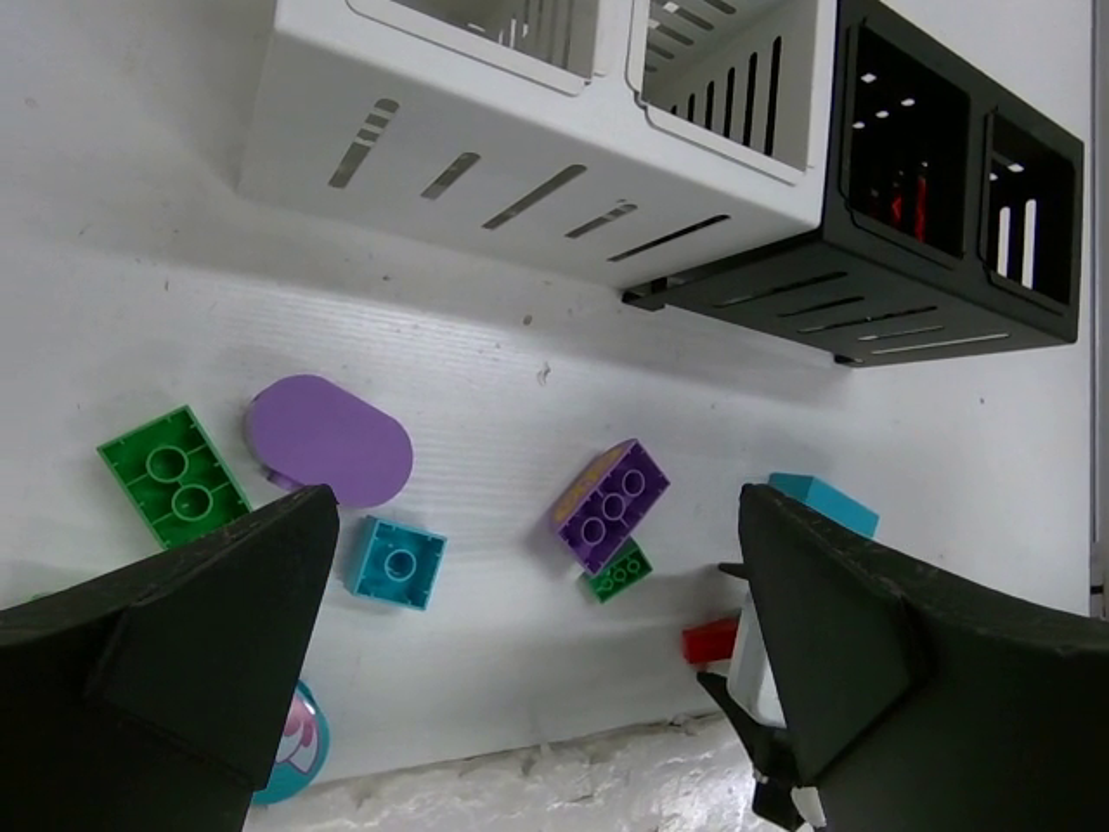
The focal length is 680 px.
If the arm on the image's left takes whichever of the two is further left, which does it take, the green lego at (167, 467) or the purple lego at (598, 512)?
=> the green lego
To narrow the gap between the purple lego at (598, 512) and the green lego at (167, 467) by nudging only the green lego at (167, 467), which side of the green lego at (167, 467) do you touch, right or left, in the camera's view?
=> left
